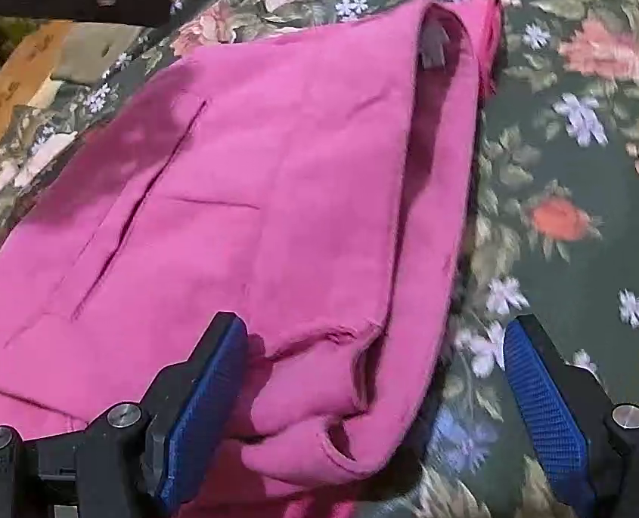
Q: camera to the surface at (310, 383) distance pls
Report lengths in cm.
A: 11.2 cm.
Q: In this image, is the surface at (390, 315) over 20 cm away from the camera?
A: No.
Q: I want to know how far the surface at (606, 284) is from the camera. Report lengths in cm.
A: 12.5 cm.
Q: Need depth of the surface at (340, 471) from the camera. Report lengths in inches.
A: 3.9 in.
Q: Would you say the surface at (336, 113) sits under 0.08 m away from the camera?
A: No.
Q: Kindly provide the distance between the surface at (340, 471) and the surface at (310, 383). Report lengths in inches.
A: 0.9 in.
